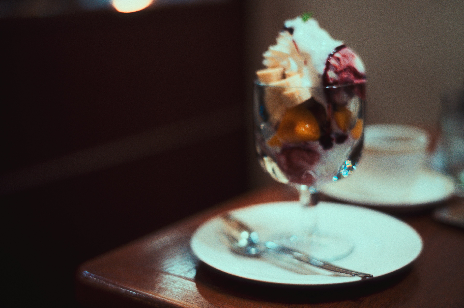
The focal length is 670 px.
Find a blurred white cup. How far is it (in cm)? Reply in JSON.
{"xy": [390, 159], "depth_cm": 62.5}
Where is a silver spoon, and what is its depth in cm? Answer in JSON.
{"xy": [255, 247], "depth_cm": 52.0}
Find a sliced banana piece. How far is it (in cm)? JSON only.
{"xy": [294, 97], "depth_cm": 48.4}
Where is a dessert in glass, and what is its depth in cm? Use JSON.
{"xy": [309, 121], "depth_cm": 48.9}
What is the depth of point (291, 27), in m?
0.525
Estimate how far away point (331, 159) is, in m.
0.506
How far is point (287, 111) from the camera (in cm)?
49.2
